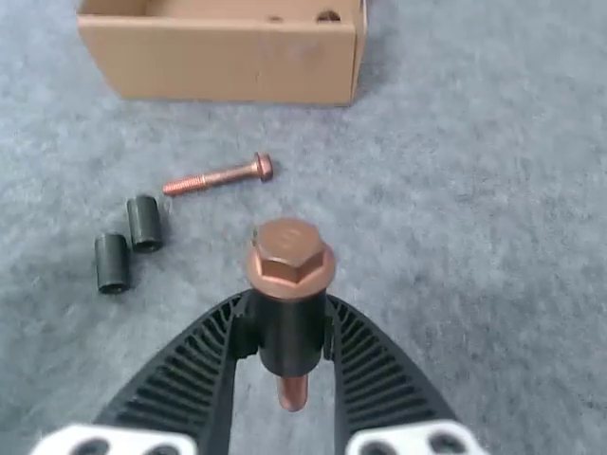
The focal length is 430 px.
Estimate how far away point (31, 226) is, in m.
0.281
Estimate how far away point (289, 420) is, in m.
0.226
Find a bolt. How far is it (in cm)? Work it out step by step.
Position in the image: (260, 170)
Edge pixels: (170, 182), (272, 165)
Size in the image = sqrt((272 - 170)^2 + (182 - 165)^2) = 103 px
True size ≈ 7.0 cm
Distance = focal length * true size / size in the image = 430 * 7.0 / 103 = 29.2 cm
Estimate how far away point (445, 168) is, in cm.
29.9
